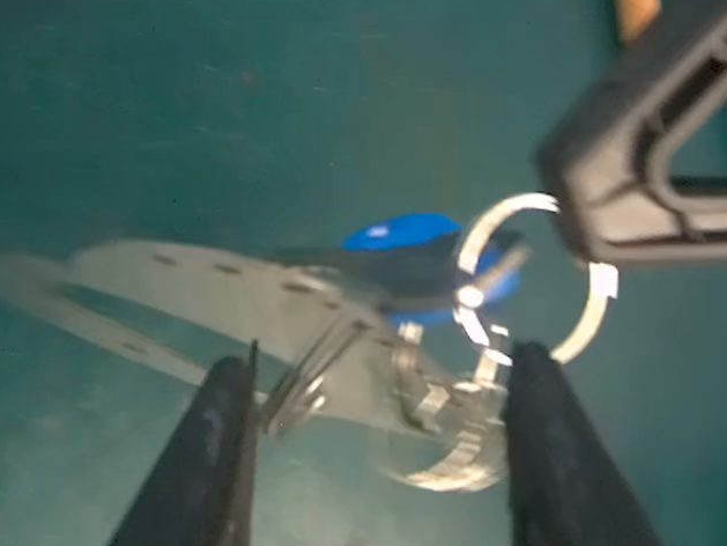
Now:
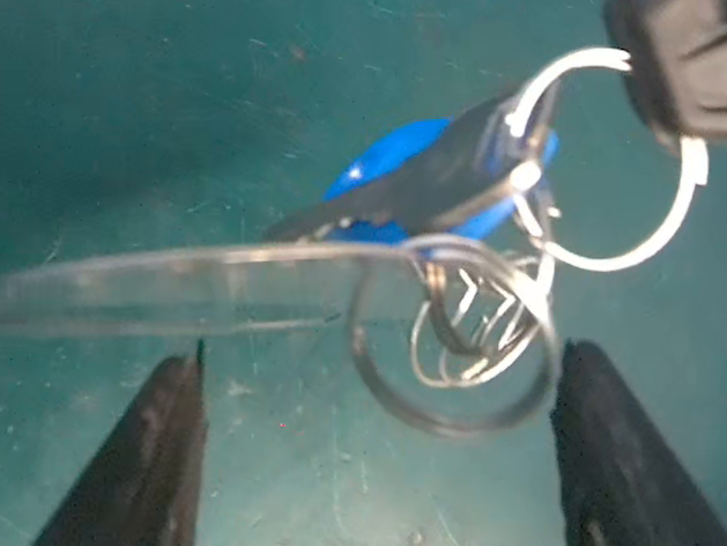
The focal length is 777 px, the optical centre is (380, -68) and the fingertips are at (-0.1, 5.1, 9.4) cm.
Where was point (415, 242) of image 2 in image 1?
[384, 315]
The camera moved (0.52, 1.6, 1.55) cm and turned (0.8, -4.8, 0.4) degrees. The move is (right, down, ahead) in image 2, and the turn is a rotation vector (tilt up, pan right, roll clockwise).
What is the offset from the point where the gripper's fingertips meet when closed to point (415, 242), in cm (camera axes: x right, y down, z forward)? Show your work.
In image 1: (384, 315)
Lens distortion: small, but non-square pixels can throw off triangulation
Estimated depth ≈ 9.2 cm
Right of the camera ≈ 0.4 cm
Down from the camera ≈ 3.4 cm
Offset = (right, down, depth) − fingertips = (0.4, 3.4, 9.2) − (-0.1, 5.1, 9.4) = (0.5, -1.7, -0.2) cm
Between the fingers? maybe
